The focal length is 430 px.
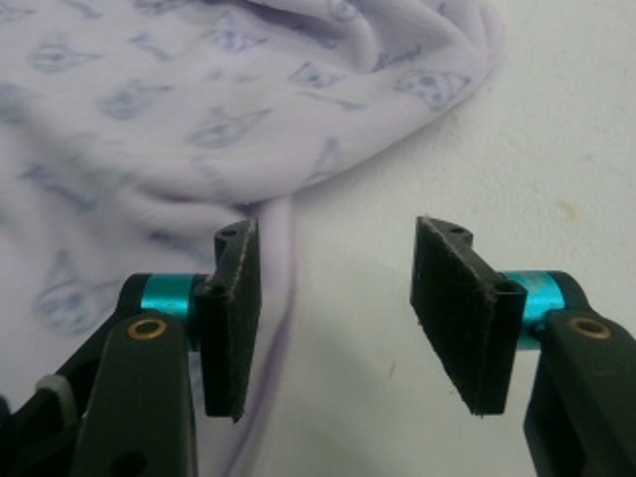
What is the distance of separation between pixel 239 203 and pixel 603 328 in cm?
11.0

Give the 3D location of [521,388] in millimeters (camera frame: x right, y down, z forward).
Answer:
(56, 42, 123)

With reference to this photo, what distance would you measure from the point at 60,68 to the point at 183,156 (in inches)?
3.37

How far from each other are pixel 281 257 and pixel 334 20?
4.56 inches

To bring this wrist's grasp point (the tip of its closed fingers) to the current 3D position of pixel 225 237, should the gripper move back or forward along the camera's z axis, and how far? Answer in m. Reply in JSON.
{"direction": "back", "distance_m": 0.020}

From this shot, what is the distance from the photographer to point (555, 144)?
7.53 inches

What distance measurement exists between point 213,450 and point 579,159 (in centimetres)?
18.0

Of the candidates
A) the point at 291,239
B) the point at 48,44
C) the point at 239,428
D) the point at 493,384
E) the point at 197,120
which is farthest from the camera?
the point at 48,44

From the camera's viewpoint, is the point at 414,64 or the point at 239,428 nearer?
the point at 239,428

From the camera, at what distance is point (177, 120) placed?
0.17 m

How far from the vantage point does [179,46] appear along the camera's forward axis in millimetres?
197

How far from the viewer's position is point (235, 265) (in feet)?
0.27

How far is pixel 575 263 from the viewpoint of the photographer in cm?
16.0

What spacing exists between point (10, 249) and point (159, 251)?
0.05 m

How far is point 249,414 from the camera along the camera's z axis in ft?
0.40

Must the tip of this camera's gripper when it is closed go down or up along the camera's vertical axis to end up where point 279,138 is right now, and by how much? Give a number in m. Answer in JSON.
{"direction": "up", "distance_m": 0.044}

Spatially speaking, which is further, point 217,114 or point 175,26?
point 175,26

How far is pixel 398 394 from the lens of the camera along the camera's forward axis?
5.11 inches

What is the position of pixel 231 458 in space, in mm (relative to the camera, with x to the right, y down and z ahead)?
(-24, 60, 116)

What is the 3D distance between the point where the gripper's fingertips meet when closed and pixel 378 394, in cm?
4.6

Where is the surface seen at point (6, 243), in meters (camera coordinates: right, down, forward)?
(-0.104, 0.002, 0.138)

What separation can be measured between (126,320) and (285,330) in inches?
2.89

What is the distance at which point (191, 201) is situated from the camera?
143 mm

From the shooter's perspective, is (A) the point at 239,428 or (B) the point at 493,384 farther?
(A) the point at 239,428

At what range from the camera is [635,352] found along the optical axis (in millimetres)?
64

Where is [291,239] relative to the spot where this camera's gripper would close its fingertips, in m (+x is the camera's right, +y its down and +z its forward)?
(-0.012, -0.006, 0.038)

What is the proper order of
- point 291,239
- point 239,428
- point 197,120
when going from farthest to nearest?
point 197,120
point 291,239
point 239,428
